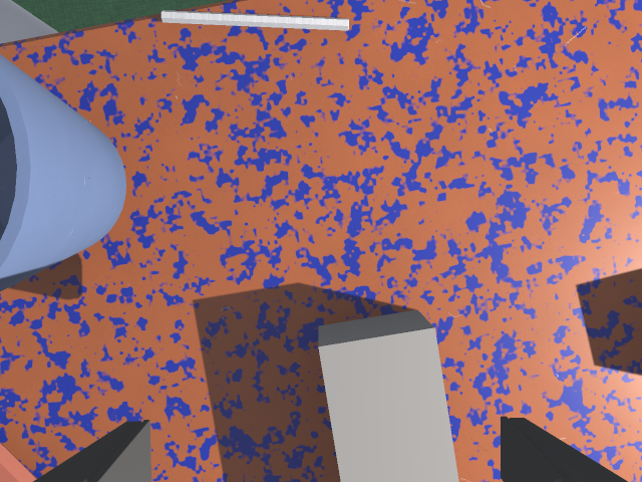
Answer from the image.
The block at (387, 400) appears at a camera distance of 21cm.
The camera's distance to the point at (207, 376) comes out to 24cm.
From the lens, the point at (284, 198) is about 24cm away.
Straight-line distance, the block at (387, 400) to the point at (207, 376): 8cm.
